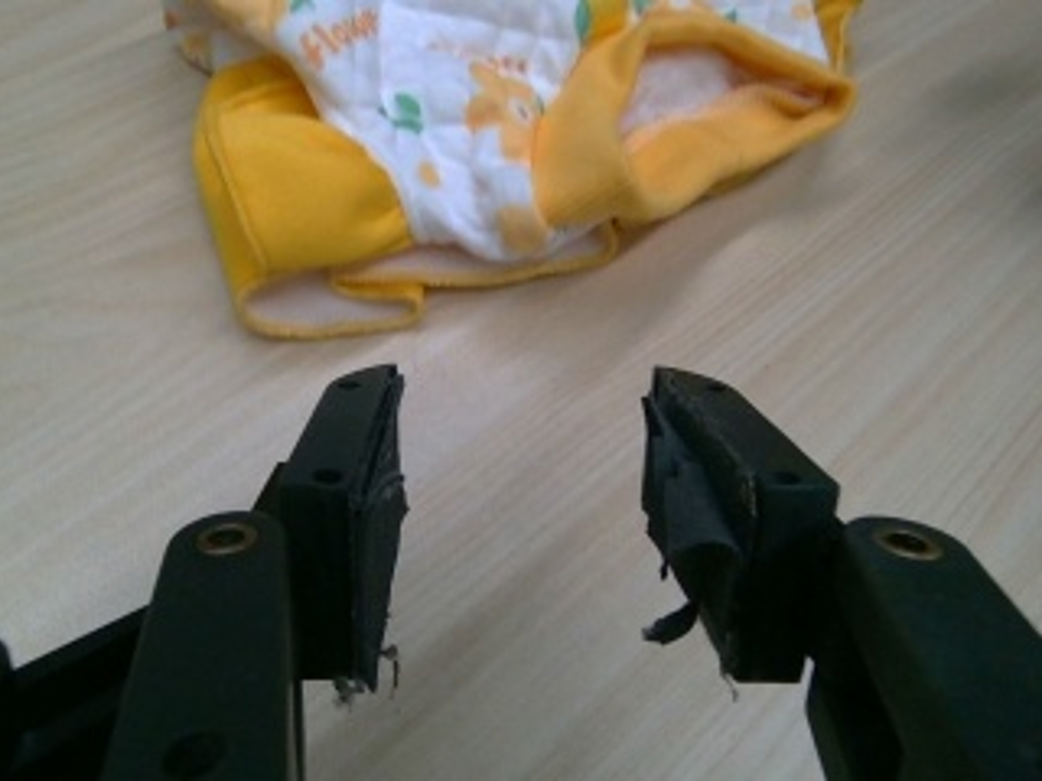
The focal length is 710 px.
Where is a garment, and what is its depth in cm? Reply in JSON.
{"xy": [444, 138], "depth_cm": 17.7}
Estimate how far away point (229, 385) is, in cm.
16.5
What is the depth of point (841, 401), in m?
0.181
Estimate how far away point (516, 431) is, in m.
0.167
